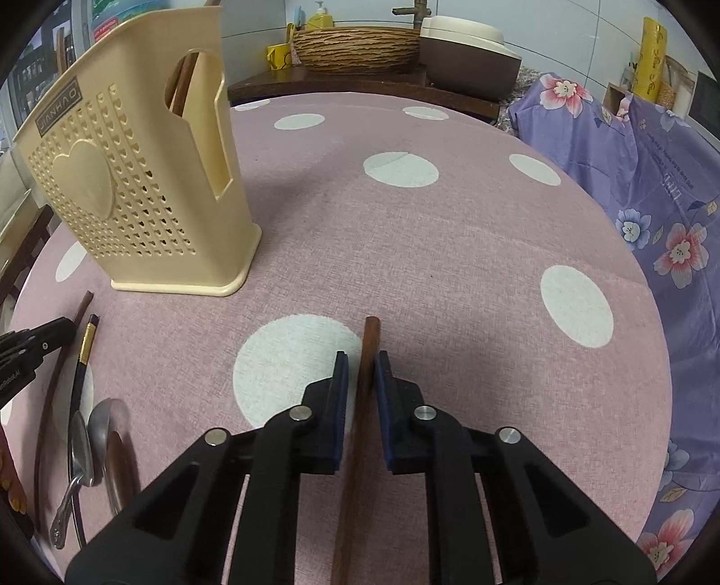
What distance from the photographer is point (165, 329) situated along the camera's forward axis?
0.141m

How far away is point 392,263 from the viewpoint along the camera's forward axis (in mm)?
169

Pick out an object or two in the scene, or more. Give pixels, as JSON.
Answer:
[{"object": "wicker basket", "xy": [356, 45]}, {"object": "purple flowered cloth", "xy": [666, 189]}, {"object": "brown spoon", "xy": [121, 463]}]

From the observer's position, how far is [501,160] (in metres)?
0.264

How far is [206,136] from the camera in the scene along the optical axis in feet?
0.333

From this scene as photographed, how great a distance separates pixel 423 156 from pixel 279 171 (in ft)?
0.476

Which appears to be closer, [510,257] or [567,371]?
[567,371]

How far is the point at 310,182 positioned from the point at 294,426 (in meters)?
0.205

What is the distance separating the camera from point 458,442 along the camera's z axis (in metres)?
0.063

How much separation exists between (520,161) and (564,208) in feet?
0.301

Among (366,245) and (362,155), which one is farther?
(362,155)

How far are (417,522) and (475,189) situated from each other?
0.248 meters

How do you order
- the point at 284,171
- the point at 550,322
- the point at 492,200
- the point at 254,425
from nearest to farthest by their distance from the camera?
1. the point at 254,425
2. the point at 550,322
3. the point at 492,200
4. the point at 284,171

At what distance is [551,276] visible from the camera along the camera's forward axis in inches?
6.47

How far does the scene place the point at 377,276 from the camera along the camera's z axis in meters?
0.164

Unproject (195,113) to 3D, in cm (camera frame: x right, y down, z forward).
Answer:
(-7.2, -7.8, 8.7)

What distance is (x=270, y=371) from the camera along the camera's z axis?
0.129 metres

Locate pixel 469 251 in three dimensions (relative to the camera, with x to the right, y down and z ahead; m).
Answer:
(0.074, -0.027, 0.177)
